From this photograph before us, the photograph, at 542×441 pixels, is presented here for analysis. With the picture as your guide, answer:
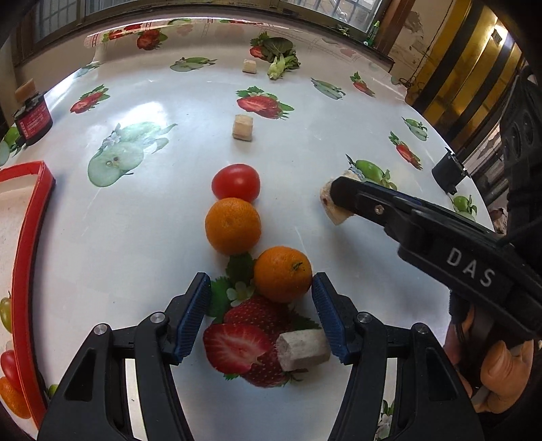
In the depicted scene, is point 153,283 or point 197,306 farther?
point 153,283

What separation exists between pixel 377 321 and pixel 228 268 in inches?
3.69

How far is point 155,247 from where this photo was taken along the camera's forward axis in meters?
0.127

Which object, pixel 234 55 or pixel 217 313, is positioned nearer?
pixel 217 313

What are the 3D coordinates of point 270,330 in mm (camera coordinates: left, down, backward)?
(-6, 67, -118)

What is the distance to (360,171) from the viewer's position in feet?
0.714

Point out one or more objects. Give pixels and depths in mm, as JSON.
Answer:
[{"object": "pale chunk", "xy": [303, 349], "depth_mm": 97}, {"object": "orange", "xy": [283, 274], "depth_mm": 112}, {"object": "red tomato", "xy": [236, 182], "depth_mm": 134}]

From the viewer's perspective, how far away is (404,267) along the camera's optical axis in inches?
6.54

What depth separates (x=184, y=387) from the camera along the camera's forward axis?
0.088 metres

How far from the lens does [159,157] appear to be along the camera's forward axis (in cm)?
16.4

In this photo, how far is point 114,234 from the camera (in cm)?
12.3

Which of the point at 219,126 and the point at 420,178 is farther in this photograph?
the point at 420,178

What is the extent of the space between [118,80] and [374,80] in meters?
0.623

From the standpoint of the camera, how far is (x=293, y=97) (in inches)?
10.74

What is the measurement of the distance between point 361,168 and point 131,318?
0.859ft

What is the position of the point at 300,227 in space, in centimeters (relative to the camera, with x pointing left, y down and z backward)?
(-3.1, 0.4, -16.0)

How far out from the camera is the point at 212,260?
133 mm

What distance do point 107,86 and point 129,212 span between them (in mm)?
281
